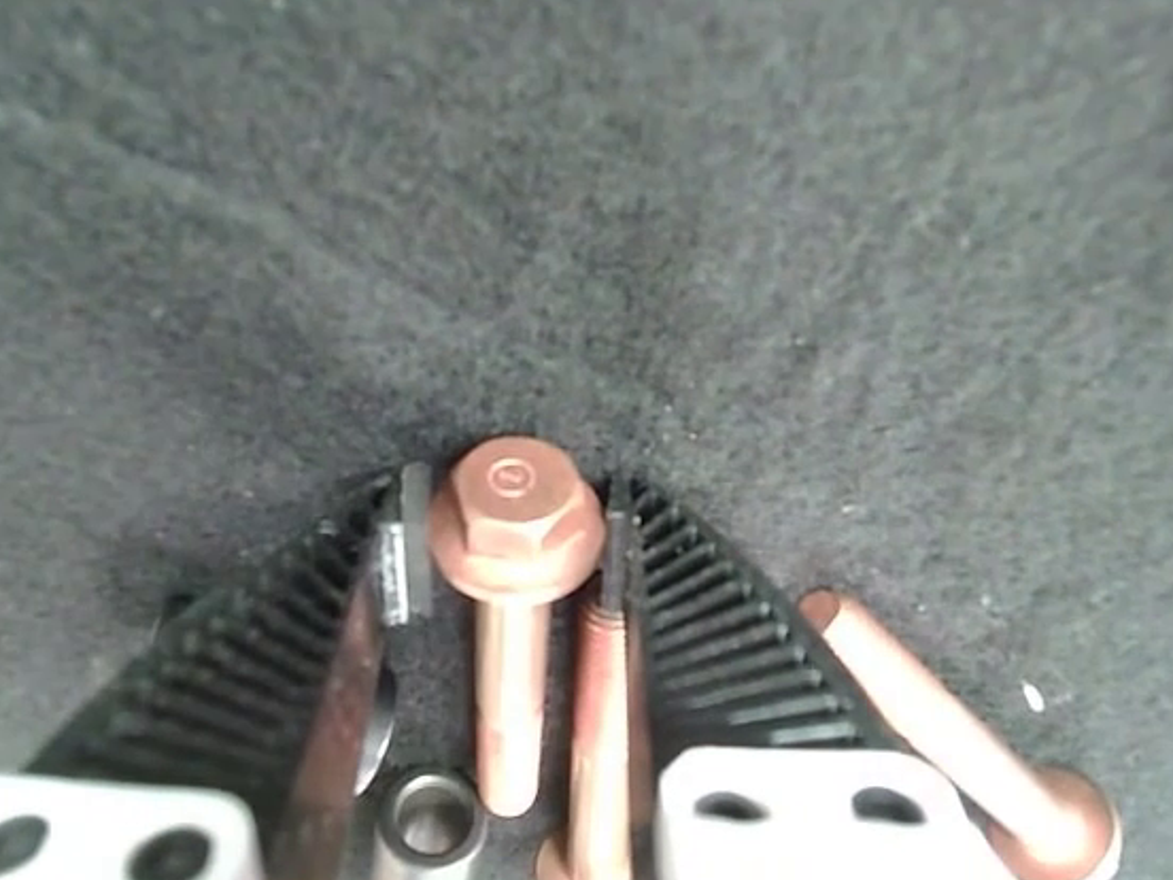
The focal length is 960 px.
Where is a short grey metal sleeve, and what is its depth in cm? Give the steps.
Position in the image: (430, 825)
Endpoints: (377, 830), (485, 830)
Size in pixels = 485 - 377 = 108 px
True size ≈ 1.7 cm
Distance = focal length · true size / size in pixels = 960 · 1.7 / 108 = 15.1 cm
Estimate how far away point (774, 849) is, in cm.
7.3
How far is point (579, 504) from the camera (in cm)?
12.1
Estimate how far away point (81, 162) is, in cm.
11.1
